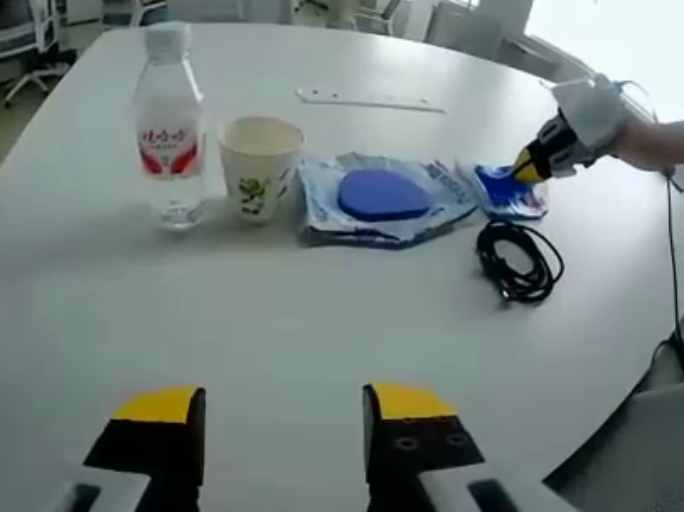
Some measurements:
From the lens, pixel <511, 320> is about 31.1 centimeters away.
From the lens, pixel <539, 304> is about 33.5 centimeters away.
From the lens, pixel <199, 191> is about 28.1 centimeters away.
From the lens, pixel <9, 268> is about 21.1 centimeters away.
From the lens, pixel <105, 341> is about 20.7 centimeters away.
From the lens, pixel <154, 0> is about 182.1 centimeters away.
